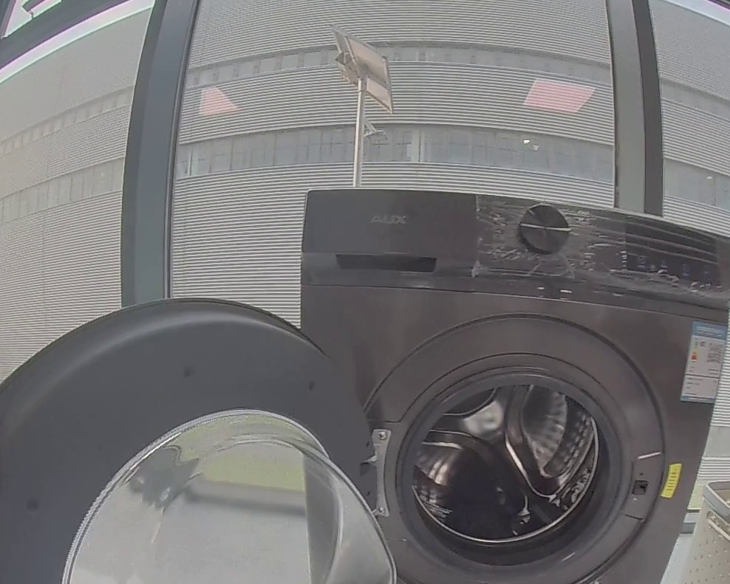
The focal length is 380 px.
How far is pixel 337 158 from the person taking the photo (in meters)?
1.20

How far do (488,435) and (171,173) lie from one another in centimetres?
129.2

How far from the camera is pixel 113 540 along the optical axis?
193 mm

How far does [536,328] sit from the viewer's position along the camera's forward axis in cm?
45.5

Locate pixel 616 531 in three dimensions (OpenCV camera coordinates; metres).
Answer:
(0.377, 0.337, 0.420)

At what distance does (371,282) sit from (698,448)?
525mm

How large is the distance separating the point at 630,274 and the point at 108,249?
144.7 centimetres

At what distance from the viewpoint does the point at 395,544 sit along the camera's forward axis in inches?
18.80

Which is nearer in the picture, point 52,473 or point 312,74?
point 52,473

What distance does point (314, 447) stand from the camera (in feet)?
1.19

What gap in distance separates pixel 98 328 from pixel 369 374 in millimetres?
329

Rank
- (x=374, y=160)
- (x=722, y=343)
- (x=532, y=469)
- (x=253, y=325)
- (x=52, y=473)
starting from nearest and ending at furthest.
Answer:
(x=52, y=473) → (x=253, y=325) → (x=722, y=343) → (x=532, y=469) → (x=374, y=160)

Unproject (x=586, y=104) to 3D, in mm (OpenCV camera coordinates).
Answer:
(653, -620, 1071)

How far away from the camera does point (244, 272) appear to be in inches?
48.43

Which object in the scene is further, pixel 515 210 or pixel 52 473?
pixel 515 210

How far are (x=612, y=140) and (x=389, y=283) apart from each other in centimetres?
103.0

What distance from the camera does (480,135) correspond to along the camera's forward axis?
1118 millimetres

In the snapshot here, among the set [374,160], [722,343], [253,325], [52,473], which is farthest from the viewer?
[374,160]

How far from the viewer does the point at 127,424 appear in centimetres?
21.5

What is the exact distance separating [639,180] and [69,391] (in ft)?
4.04

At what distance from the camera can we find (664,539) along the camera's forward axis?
0.40 metres

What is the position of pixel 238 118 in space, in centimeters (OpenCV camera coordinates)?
(-41.8, -59.1, 126.6)

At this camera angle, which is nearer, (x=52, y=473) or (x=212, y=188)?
(x=52, y=473)
